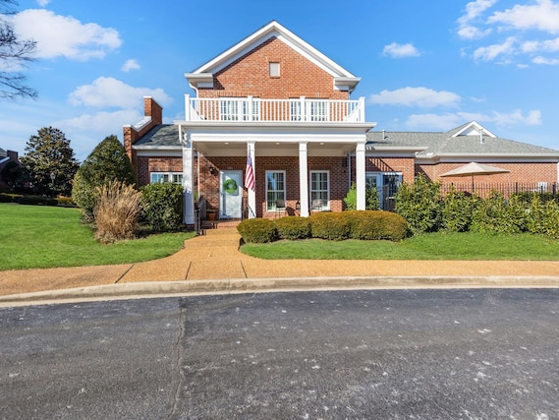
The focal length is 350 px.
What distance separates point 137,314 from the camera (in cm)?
519

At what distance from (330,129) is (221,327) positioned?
11196 mm

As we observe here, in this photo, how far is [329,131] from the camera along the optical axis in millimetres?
14311

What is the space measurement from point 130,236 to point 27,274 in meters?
4.36

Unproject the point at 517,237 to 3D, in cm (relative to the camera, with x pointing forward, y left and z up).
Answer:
(1236, -852, -98)

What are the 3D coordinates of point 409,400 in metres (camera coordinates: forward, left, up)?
(2.80, -1.04, -1.53)

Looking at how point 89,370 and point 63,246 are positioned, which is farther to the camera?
point 63,246

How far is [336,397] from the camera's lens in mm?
2861

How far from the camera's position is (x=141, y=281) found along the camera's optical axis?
6722mm

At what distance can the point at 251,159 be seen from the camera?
13.9 metres

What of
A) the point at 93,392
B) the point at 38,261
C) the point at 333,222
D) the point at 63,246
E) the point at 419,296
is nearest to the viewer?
the point at 93,392

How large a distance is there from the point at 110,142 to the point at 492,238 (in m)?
14.4

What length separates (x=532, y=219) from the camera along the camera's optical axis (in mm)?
12855

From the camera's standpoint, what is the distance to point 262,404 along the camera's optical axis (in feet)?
9.12

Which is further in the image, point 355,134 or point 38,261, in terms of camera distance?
point 355,134

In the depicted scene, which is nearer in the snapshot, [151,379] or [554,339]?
[151,379]

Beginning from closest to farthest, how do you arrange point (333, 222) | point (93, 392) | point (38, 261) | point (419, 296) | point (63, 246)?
point (93, 392)
point (419, 296)
point (38, 261)
point (63, 246)
point (333, 222)

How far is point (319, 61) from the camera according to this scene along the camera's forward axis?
17741mm

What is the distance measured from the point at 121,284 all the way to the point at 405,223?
9658 mm

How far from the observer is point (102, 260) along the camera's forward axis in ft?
28.5

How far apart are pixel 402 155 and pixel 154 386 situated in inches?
680

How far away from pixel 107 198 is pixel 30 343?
8454 millimetres

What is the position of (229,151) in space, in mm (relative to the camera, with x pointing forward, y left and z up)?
(16843, 2373, 2766)
